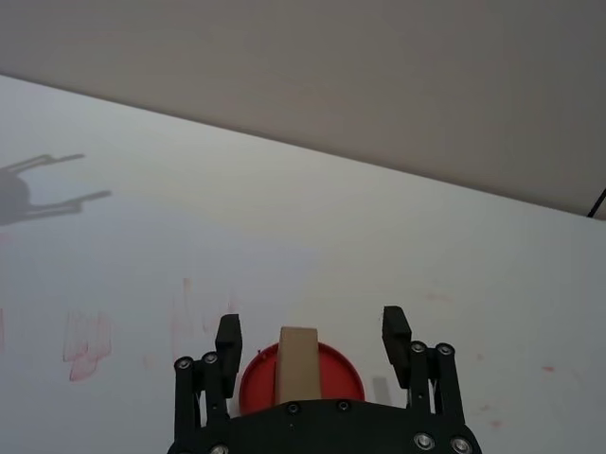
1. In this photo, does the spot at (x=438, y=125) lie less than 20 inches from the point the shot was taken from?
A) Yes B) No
A
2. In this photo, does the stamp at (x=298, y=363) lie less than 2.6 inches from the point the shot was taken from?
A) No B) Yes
A
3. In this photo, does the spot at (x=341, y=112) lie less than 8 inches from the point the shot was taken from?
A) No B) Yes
A
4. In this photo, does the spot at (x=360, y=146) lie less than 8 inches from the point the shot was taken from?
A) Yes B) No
B
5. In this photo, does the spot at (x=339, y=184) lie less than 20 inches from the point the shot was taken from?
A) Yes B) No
A
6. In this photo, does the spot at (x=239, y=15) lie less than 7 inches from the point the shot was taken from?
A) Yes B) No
B
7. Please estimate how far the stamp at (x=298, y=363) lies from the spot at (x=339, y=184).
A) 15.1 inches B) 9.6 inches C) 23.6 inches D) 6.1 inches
B
